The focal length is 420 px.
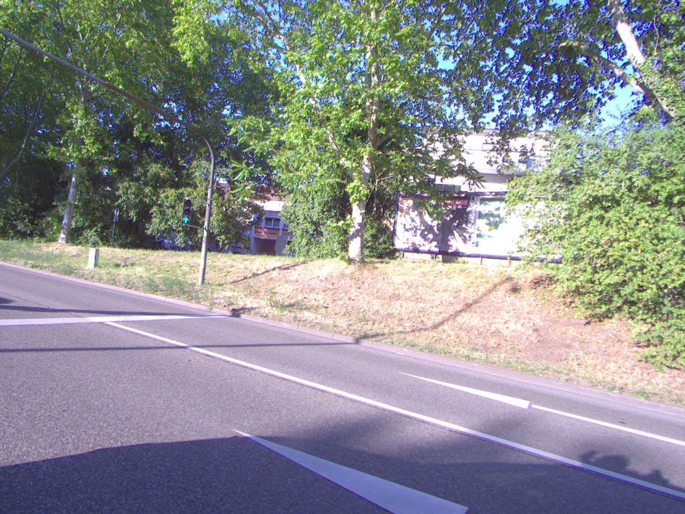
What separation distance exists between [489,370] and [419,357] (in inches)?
54.7

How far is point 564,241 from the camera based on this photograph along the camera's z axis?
11032 millimetres

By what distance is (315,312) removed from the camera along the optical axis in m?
12.1

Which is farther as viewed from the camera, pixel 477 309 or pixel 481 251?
pixel 481 251

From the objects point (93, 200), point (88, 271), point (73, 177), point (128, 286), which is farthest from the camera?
point (93, 200)

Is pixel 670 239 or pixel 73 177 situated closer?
pixel 670 239

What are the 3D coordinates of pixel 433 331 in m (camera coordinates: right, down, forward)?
(2.37, 1.87, 11.08)

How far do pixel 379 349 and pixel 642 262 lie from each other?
5.60 metres

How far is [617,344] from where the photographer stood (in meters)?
9.97

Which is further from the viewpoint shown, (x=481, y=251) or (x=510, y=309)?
(x=481, y=251)

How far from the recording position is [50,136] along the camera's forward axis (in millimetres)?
39710

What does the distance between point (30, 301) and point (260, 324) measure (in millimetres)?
5153

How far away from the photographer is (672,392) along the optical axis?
7.50 metres

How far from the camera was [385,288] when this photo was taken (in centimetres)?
1428

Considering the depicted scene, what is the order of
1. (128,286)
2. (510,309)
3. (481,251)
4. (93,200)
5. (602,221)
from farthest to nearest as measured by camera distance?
1. (93,200)
2. (481,251)
3. (128,286)
4. (510,309)
5. (602,221)

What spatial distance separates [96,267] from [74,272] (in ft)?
5.19

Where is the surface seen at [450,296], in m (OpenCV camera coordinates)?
(3.37, 1.19, 13.33)

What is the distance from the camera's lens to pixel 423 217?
21.0 m

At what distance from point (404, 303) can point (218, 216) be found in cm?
1643

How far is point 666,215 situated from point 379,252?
42.2 feet

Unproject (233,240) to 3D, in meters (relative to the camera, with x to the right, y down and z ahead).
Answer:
(-7.02, -1.05, 27.02)

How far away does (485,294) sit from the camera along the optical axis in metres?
13.3

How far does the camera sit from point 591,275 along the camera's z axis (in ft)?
33.5
